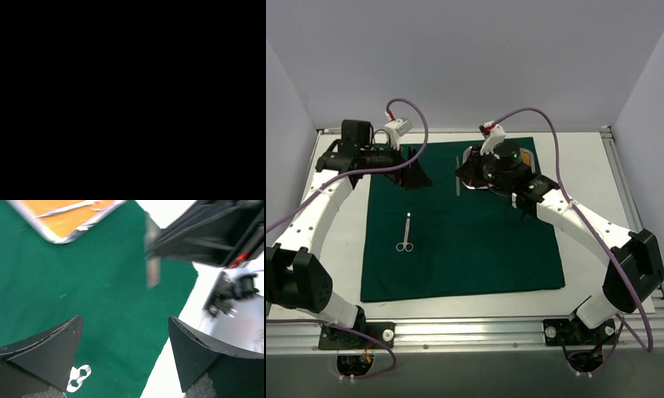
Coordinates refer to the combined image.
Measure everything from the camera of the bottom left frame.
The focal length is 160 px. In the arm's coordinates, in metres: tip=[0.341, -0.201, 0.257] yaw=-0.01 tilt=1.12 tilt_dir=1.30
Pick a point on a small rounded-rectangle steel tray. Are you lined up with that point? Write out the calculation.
Small rounded-rectangle steel tray: at (62, 239)
Spot straight below the gripper: (79, 324)
Offset right in the image ≈ -0.051 m
Offset up in the image ≈ 0.183 m
Image right, in the arm's axes = (cos(yaw), sin(yaw)) = (cos(-0.01), sin(-0.01)) = (1.000, -0.010)
Image up, in the arm's axes = (-sin(yaw), cos(yaw)) = (0.010, 1.000)
Move = offset right · image right + offset up · image up = -0.051 · (1.000, -0.010) + 0.183 · (0.010, 1.000) = (-0.049, 0.184) m
Goal = tip + move = (0.341, -0.201) + (-0.049, 0.184) = (0.292, -0.017) m
Distance to move = √((-0.049)² + 0.184²) = 0.190 m
Lined up (within 0.02 m)? 0.190 ≥ 0.02, so no
